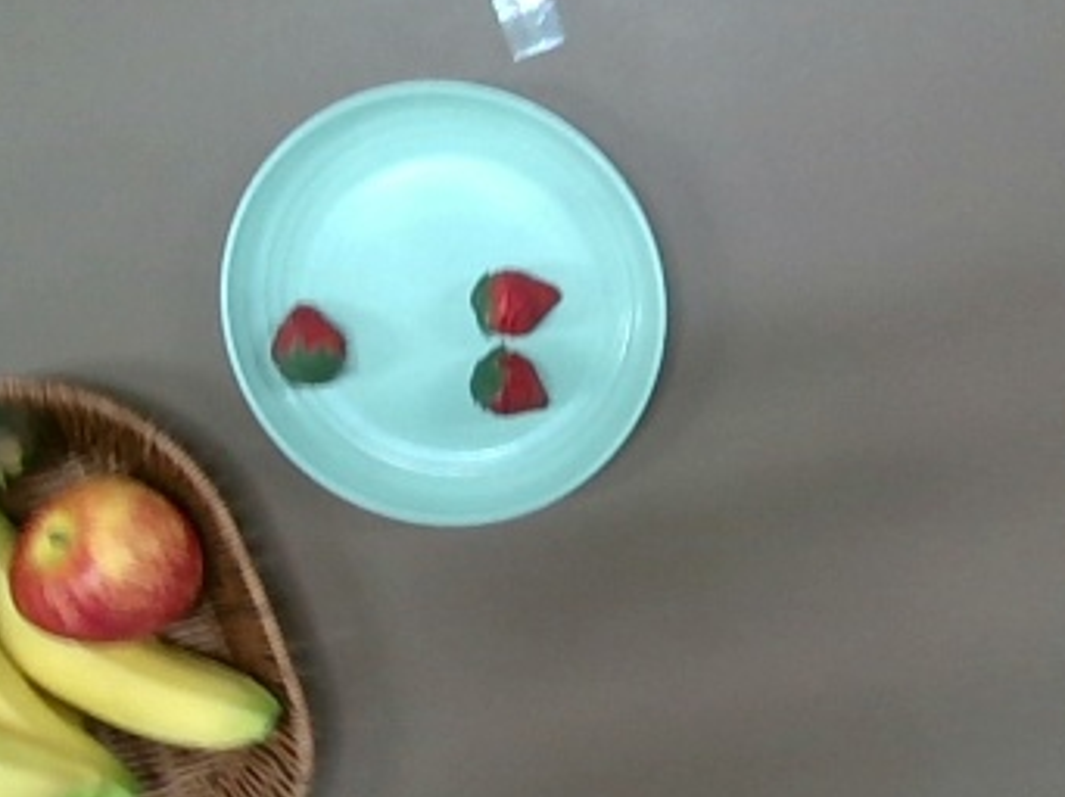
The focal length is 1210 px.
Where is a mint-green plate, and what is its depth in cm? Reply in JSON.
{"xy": [409, 191], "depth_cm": 54.4}
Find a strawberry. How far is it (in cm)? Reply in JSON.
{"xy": [509, 300], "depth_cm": 53.5}
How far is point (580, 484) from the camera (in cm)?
55.9
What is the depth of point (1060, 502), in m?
0.586
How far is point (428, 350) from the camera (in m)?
0.560
